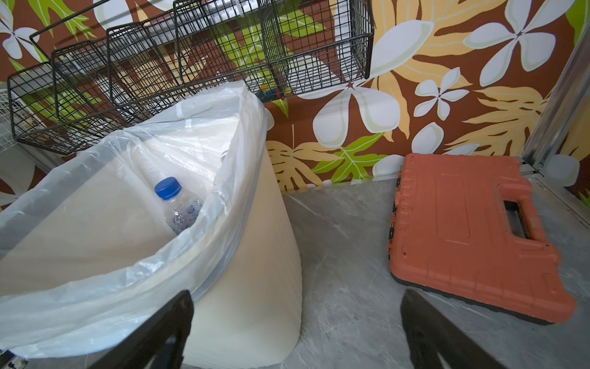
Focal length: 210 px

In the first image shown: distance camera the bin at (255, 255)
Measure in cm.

18.9

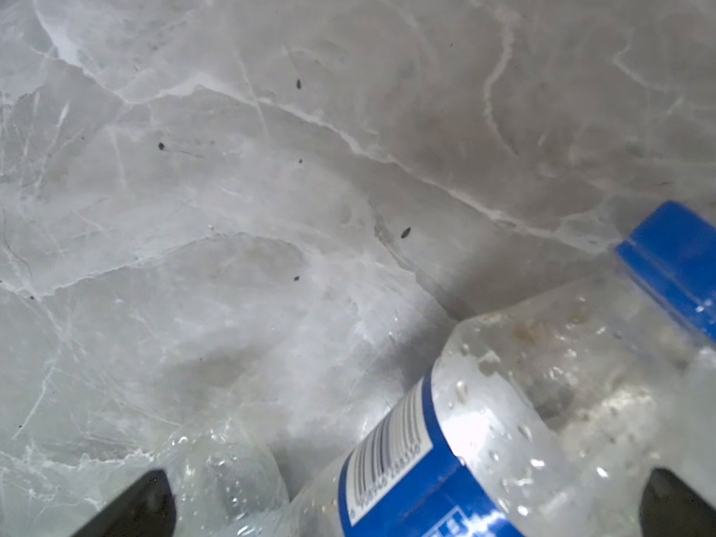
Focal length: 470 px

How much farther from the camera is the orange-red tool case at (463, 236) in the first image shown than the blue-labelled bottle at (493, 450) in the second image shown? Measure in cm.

20.2

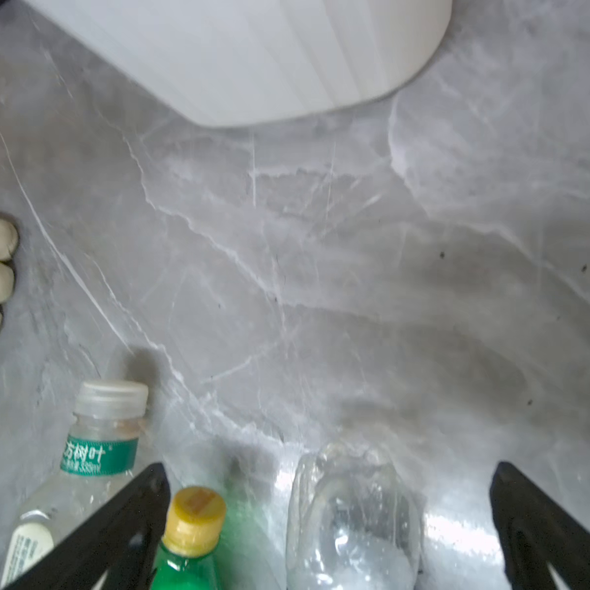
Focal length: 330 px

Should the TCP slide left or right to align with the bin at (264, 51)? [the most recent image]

left

